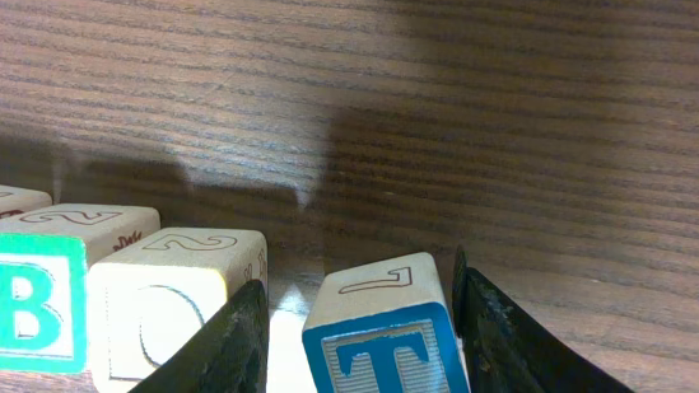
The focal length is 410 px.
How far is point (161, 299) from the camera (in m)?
0.084
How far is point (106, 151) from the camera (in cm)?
11.3
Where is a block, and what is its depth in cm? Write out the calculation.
Pixel: (380, 344)
Opposite edges: (307, 355), (449, 320)
Apparent size = √((449 - 307)² + (355 - 320)²) = 146 px
Real size ≈ 2.9 cm
Depth = focal length × real size / apparent size = 410 × 2.9 / 146 = 8.1 cm
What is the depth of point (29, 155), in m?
0.114
